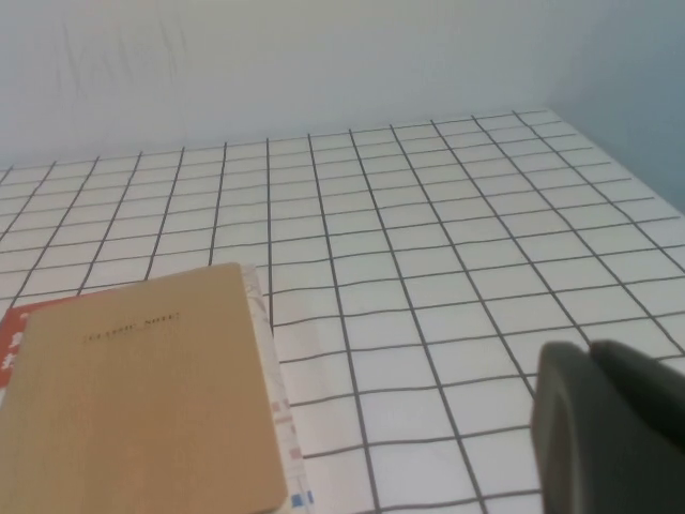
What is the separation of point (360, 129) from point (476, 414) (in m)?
0.47

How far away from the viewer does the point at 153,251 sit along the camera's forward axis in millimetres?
534

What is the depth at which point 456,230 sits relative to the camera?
0.52m

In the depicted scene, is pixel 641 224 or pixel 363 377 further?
pixel 641 224

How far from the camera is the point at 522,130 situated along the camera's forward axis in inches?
27.29

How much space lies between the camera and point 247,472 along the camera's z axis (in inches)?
11.33

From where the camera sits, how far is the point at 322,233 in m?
0.53

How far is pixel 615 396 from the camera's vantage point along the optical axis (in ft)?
0.30

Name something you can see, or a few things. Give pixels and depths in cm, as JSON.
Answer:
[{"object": "tan notebook", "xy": [134, 391], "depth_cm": 34.2}]

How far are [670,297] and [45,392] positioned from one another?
0.38m

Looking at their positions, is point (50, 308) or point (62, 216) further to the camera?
point (62, 216)

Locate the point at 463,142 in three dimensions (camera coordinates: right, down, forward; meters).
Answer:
(0.136, -0.127, 0.677)

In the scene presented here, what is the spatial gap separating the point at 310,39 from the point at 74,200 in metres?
0.29

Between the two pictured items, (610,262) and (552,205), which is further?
(552,205)

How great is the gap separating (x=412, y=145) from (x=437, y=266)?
24.9 centimetres

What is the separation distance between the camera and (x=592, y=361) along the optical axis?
104mm

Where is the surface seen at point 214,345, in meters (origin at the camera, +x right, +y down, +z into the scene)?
(-0.068, 0.046, 0.367)

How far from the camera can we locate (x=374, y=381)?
372 mm
